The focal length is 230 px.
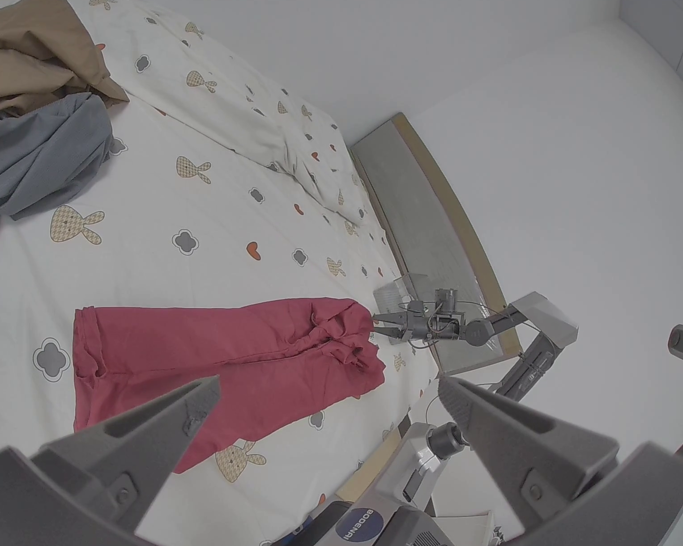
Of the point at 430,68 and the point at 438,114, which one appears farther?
the point at 438,114

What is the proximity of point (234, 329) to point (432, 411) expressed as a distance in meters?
0.784

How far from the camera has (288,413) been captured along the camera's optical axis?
13.59 inches

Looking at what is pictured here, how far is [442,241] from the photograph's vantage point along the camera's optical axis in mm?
1115

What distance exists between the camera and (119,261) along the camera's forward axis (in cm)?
24.2

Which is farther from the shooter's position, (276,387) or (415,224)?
(415,224)

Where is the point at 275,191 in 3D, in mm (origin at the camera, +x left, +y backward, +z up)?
(183, -606, 226)

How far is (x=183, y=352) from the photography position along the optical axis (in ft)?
0.869

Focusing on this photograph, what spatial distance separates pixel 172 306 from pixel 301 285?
0.984ft

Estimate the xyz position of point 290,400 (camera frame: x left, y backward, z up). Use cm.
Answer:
(8.5, -36.5, -22.1)

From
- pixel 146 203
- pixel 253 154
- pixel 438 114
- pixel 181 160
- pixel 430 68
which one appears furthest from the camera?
pixel 438 114

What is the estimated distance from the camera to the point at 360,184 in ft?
4.221

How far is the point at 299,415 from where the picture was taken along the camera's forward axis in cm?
36.6

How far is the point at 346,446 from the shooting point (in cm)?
44.7

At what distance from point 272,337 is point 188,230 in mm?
245

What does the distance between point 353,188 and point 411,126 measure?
0.791 metres

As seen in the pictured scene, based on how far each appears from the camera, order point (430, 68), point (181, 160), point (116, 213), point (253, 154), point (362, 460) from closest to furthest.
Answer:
1. point (116, 213)
2. point (181, 160)
3. point (362, 460)
4. point (253, 154)
5. point (430, 68)

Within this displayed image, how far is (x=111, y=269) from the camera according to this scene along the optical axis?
229mm

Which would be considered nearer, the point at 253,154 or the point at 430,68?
the point at 253,154

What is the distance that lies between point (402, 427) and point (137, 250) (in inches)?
32.05

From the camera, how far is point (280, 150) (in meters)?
0.611

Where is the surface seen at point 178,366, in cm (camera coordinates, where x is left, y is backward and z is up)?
(21.1, -25.0, -12.5)

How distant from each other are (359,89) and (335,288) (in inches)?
42.15
